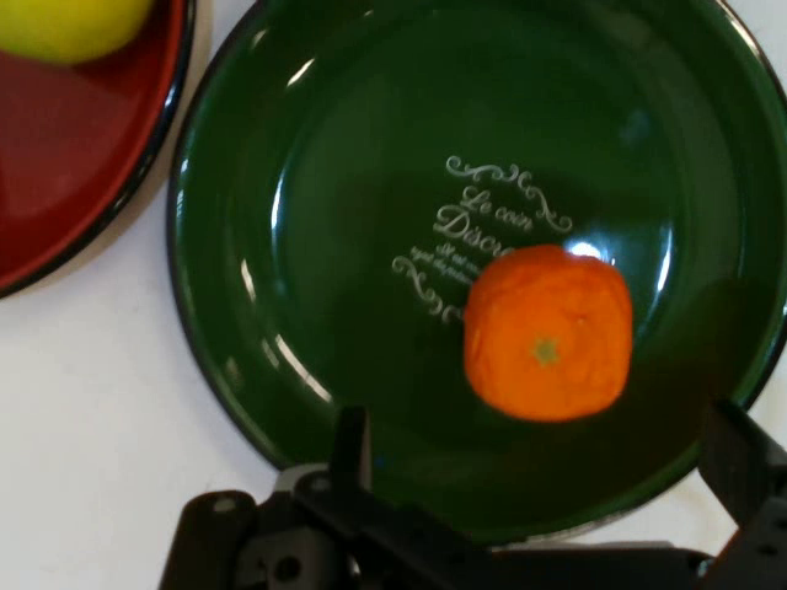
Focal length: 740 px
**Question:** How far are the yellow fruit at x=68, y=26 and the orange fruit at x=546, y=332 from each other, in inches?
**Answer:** roughly 7.6 inches

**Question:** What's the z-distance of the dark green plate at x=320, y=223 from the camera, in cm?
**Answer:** roughly 30.2 centimetres

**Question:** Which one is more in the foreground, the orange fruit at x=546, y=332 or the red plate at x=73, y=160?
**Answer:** the orange fruit

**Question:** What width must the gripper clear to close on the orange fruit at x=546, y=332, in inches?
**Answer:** roughly 2.2 inches

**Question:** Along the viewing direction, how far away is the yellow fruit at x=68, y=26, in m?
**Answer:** roughly 0.259 metres

